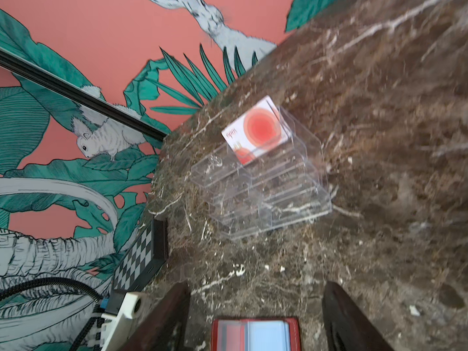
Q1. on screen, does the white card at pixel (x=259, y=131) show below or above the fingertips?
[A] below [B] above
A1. [B]

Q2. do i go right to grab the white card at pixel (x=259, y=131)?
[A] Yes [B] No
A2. [A]

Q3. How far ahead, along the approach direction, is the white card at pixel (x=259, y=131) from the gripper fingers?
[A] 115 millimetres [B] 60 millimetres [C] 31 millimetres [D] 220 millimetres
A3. [D]

